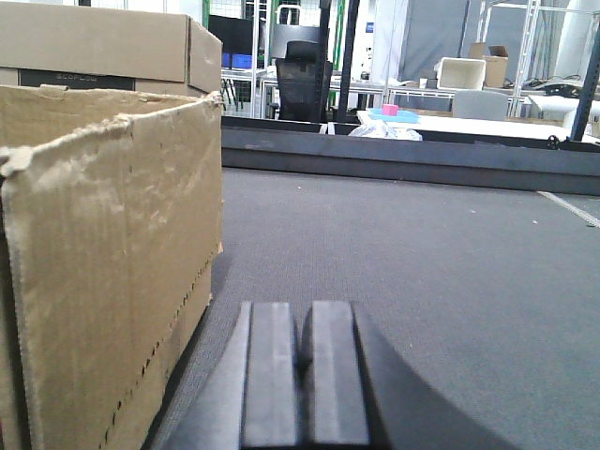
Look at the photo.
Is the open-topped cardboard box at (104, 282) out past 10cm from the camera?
yes
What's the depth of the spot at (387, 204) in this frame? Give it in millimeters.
about 827mm
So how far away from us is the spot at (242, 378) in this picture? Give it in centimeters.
about 8.4cm
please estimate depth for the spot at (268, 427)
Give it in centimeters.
about 7.2cm
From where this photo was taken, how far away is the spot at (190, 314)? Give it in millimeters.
about 381mm
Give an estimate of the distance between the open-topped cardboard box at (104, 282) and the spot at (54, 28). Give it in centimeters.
about 87.8cm
